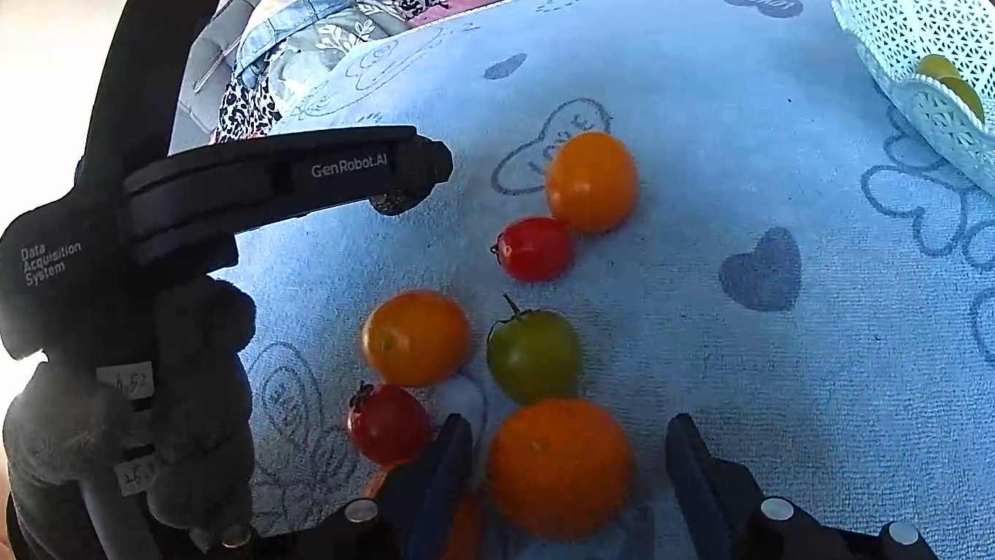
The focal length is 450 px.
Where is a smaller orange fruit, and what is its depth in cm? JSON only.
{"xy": [415, 336], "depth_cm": 13.5}
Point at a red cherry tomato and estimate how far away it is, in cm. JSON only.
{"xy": [387, 423], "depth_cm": 13.2}
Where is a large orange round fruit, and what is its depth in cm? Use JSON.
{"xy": [559, 468], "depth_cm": 10.2}
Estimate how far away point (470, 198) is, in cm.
21.6
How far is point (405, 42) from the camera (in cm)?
41.9
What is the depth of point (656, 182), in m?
0.186
